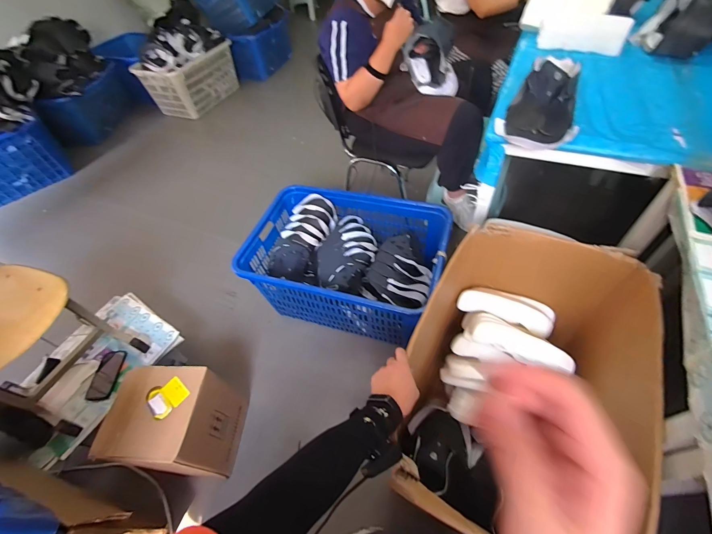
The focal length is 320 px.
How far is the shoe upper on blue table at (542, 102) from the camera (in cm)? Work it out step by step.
Endpoints: (539, 58), (538, 148)
True span ≈ 23.4 cm
Span in the image = √((539 - 538)² + (148 - 58)²) = 90 px
Distance from the camera = focal length × true span / span in the image = 320 × 23.4 / 90 = 83.2 cm
